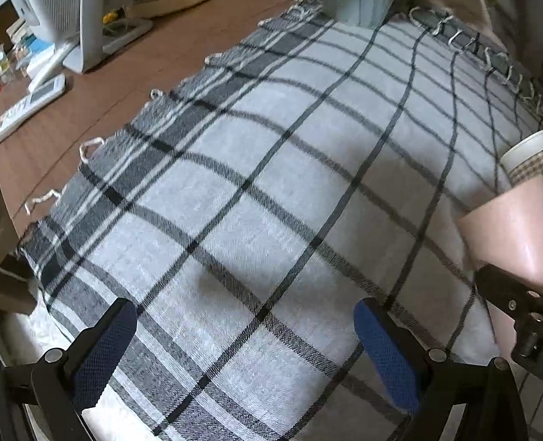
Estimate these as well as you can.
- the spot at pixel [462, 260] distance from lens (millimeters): 155
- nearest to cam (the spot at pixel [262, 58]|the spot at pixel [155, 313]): spot at pixel [155, 313]
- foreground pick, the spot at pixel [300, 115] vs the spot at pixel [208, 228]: spot at pixel [208, 228]
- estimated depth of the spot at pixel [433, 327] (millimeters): 138
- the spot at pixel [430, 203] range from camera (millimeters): 172
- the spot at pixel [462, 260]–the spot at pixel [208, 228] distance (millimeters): 182
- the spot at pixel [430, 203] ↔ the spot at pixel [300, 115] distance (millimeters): 121
